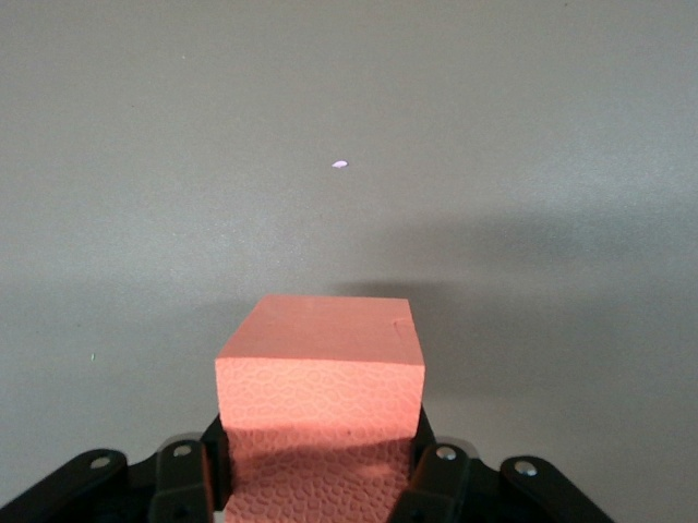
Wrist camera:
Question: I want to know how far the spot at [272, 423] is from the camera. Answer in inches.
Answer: 4.8 in

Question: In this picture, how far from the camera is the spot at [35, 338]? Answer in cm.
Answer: 26.4 cm

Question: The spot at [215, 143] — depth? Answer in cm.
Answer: 25.1 cm

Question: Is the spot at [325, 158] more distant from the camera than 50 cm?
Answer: no

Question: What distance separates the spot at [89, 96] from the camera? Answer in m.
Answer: 0.253 m

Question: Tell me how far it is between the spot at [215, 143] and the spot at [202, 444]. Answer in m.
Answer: 0.186 m

